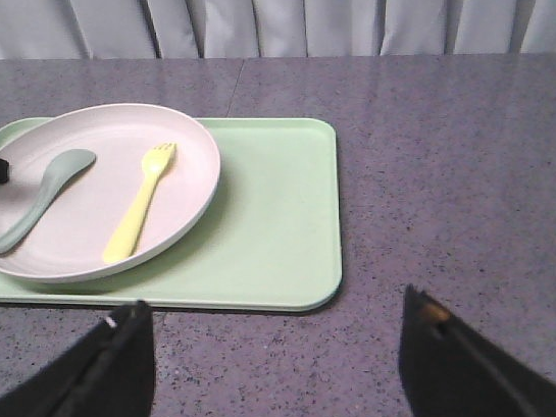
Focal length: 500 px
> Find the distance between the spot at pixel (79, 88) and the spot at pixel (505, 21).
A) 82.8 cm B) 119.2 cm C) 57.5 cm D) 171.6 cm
C
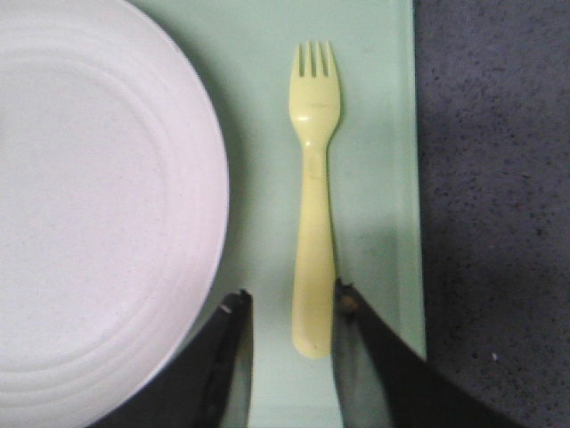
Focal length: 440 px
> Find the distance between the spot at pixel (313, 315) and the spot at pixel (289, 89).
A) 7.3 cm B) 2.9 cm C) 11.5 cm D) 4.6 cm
C
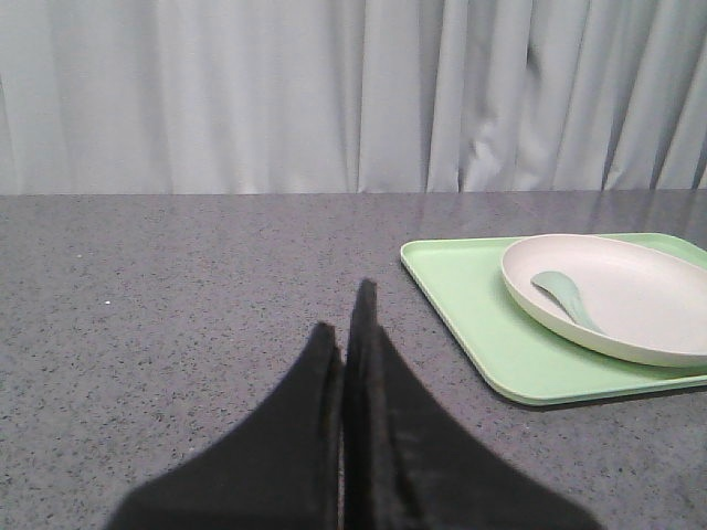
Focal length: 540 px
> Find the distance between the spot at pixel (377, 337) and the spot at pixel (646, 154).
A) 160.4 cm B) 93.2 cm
B
